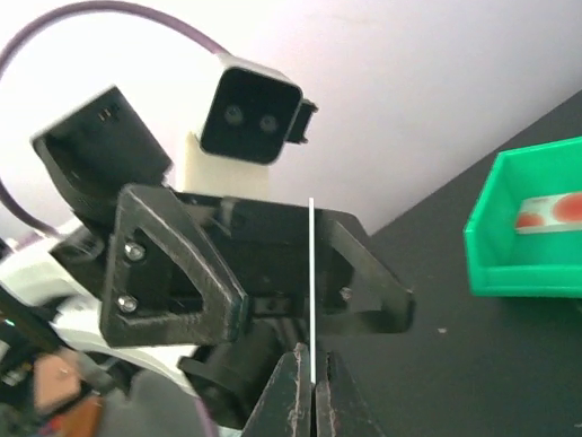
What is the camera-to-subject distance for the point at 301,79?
2.140 ft

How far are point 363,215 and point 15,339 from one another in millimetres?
996

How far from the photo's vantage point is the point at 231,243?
21.0cm

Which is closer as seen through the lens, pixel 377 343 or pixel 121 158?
pixel 121 158

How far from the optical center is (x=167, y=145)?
648 mm

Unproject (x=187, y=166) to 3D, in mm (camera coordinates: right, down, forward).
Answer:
(-51, -26, 219)

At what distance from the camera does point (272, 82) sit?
0.654 feet

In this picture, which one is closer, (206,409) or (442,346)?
(206,409)

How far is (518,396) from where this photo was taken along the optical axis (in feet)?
1.184

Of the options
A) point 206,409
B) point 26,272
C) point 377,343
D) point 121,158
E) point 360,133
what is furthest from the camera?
point 360,133

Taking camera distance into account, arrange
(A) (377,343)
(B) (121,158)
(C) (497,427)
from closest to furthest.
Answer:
1. (B) (121,158)
2. (C) (497,427)
3. (A) (377,343)

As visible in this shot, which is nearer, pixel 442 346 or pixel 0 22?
pixel 442 346

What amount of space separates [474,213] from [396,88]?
305 mm

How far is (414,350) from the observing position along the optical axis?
1.515ft

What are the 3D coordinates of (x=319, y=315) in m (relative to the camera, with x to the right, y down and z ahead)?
(0.014, 0.048, 0.218)

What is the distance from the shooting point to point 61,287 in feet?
1.439

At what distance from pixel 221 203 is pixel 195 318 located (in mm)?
74

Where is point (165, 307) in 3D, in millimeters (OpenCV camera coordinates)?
(-51, 36, 180)

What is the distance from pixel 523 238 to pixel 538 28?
409 millimetres

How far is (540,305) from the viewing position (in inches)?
16.46

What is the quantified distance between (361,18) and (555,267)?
439 millimetres

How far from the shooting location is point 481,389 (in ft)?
1.263

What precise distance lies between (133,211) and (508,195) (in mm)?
458
